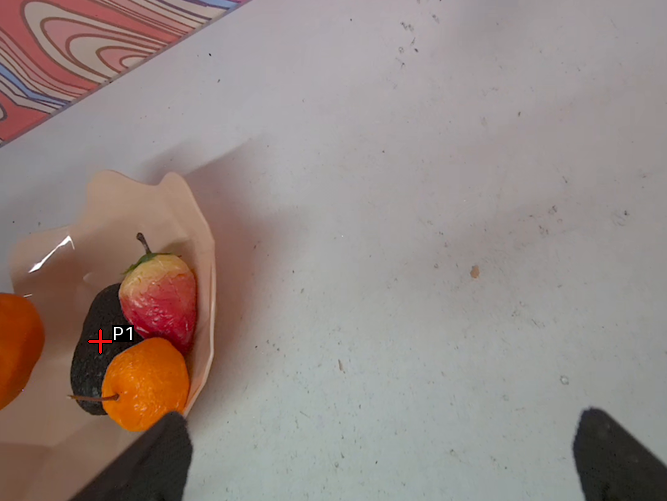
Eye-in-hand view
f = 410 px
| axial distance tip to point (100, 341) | 170 mm |
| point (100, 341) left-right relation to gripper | left |
